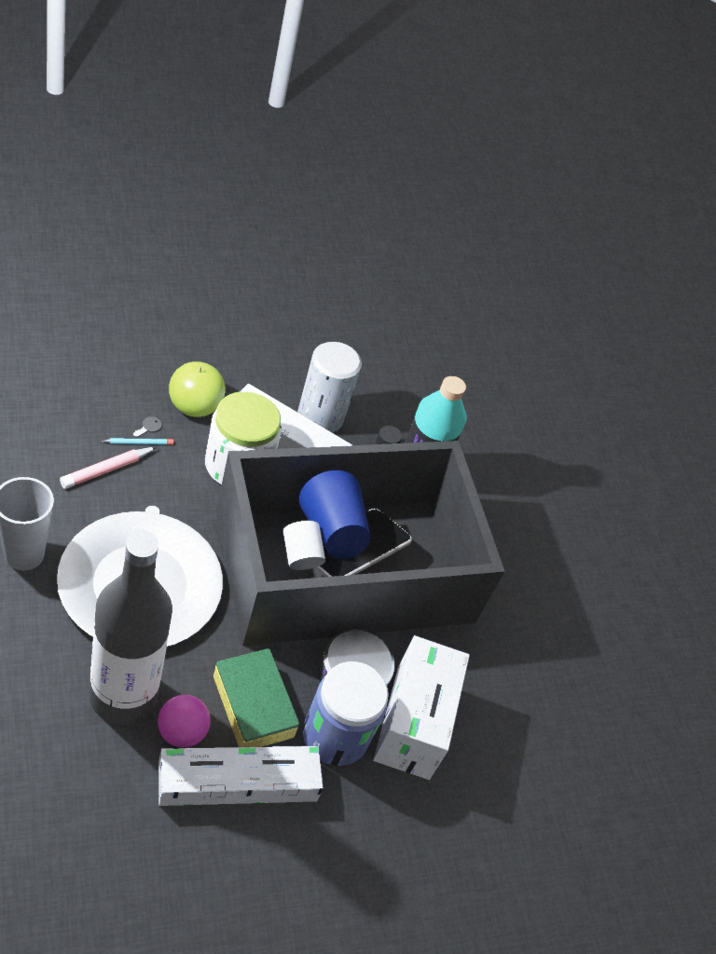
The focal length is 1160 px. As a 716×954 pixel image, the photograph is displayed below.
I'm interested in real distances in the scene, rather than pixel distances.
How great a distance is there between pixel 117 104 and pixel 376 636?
3.571ft

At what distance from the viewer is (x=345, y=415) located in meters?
1.600

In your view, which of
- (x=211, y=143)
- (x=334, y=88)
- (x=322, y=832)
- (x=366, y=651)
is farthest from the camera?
(x=334, y=88)

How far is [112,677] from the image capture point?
3.942 ft

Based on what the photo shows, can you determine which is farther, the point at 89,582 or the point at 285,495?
the point at 285,495

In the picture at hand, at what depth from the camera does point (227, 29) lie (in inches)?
85.27

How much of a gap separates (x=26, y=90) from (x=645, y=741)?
1.417 m

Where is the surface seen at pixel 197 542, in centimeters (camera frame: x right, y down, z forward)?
(-19.9, 8.1, 143.3)

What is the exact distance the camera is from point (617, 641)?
4.907 ft

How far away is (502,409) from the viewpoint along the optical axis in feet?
5.606

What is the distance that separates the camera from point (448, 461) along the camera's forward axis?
4.889 ft

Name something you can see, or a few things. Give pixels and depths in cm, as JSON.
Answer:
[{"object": "sponge", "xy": [255, 700], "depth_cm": 129.8}, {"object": "key", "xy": [149, 426], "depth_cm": 154.4}]

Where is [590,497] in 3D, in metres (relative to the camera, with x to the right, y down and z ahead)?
(0.329, 0.028, 1.640)

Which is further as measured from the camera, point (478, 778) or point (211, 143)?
point (211, 143)

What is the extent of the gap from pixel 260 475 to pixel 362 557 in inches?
6.33

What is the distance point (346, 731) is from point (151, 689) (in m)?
0.214

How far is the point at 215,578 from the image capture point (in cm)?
140.7

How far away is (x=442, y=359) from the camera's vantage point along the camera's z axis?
174.7 cm
